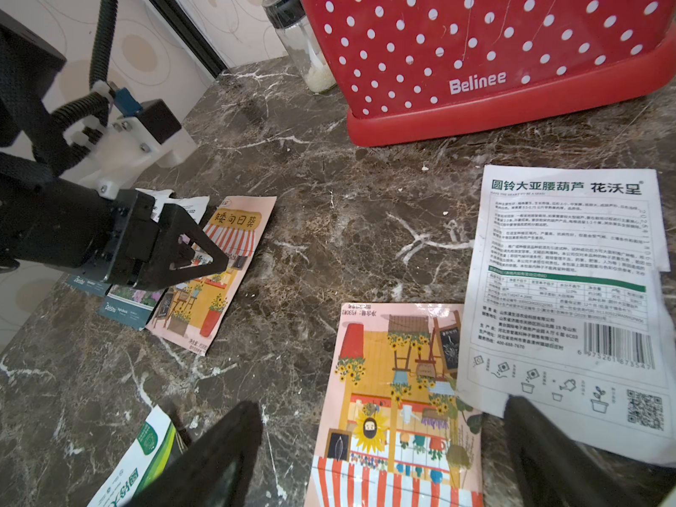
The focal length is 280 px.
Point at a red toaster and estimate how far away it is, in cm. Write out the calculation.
Pixel: (440, 67)
Endpoints: (332, 73), (675, 73)
Span in pixels = 675 - 332 = 343 px
True span: about 26.0 cm
Depth = focal length * true span / span in pixels = 280 * 26.0 / 343 = 21.2 cm
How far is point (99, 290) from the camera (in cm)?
39.0
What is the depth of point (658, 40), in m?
0.19
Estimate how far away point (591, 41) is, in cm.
19.3
